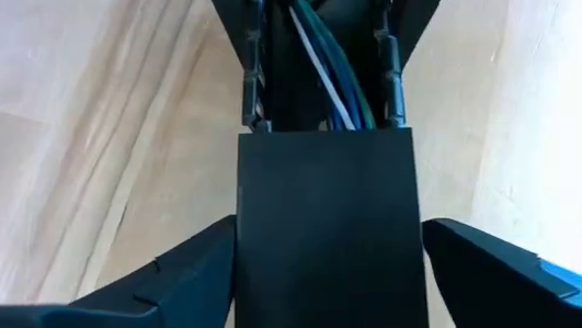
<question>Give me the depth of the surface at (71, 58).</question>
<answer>17.7 centimetres or so.</answer>
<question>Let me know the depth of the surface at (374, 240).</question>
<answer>Looks like 8.8 centimetres.</answer>
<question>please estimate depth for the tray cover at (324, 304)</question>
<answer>Close to 8.6 centimetres.</answer>
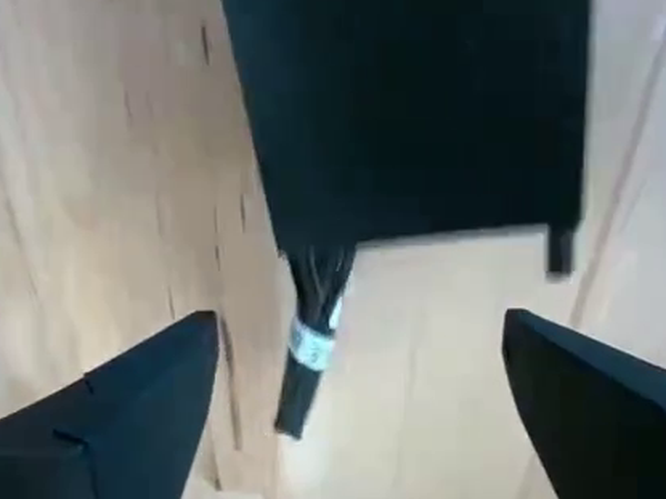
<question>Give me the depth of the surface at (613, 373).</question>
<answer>7.7 centimetres or so.</answer>
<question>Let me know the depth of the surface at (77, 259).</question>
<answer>Looks like 15.0 centimetres.</answer>
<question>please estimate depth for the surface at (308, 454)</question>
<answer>Close to 17.5 centimetres.</answer>
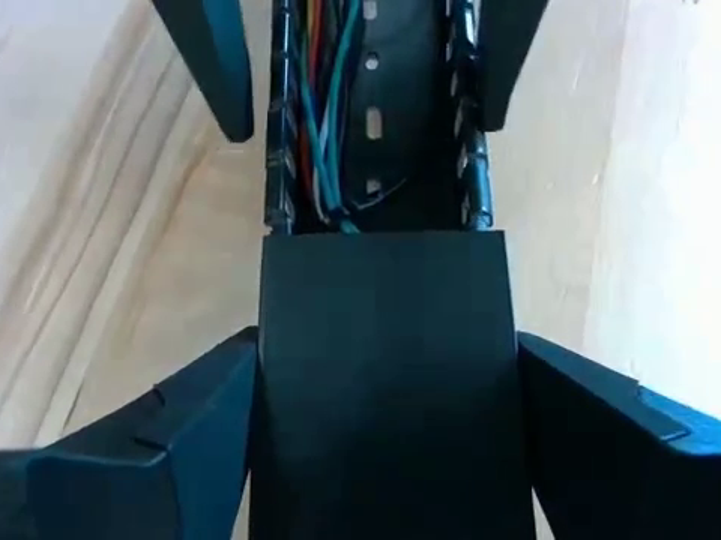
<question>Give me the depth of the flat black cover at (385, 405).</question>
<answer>8.5 centimetres or so.</answer>
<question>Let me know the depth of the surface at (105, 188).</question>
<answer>Looks like 16.4 centimetres.</answer>
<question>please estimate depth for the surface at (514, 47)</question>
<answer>Close to 9.8 centimetres.</answer>
